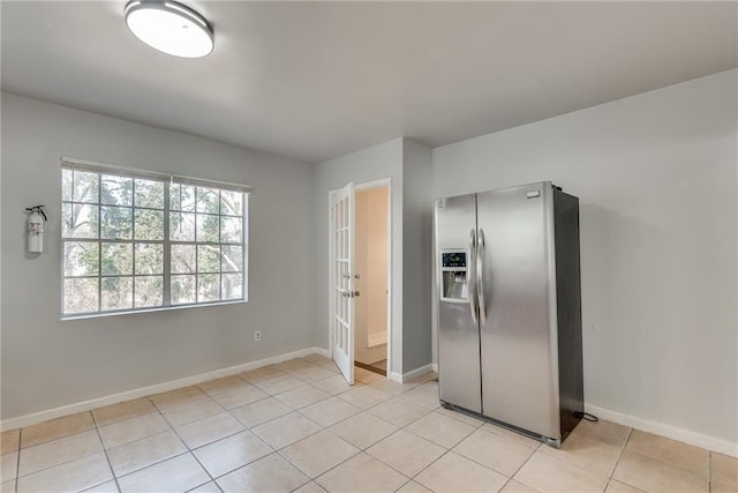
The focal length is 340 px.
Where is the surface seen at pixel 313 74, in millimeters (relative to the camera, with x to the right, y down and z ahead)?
(-372, -1142, 2244)

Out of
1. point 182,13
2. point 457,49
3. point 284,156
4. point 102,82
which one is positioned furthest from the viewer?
point 284,156

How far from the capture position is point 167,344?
323 centimetres

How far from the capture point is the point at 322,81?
7.66 ft

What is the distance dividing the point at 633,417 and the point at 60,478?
380 centimetres

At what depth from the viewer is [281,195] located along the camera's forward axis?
4180 millimetres

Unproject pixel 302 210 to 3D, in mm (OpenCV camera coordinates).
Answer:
(-863, -465, 4391)

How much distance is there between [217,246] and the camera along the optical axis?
12.0 feet

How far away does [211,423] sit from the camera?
260 cm

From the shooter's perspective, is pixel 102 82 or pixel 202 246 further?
pixel 202 246

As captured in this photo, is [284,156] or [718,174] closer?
[718,174]

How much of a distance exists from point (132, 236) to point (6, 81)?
1.33m

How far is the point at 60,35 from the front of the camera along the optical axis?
1.84 meters

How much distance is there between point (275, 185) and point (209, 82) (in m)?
1.81

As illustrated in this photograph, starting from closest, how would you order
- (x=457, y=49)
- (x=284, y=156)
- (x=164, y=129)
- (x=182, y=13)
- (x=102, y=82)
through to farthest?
1. (x=182, y=13)
2. (x=457, y=49)
3. (x=102, y=82)
4. (x=164, y=129)
5. (x=284, y=156)

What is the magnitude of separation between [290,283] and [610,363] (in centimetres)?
333

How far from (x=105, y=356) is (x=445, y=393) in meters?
2.92

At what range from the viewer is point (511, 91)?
2480 millimetres

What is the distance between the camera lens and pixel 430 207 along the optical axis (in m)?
3.79

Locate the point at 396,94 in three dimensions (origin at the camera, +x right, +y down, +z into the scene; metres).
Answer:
(0.20, -1.14, 2.52)

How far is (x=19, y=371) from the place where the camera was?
2533mm

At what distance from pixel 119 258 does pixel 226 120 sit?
156 cm

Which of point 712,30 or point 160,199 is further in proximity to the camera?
point 160,199
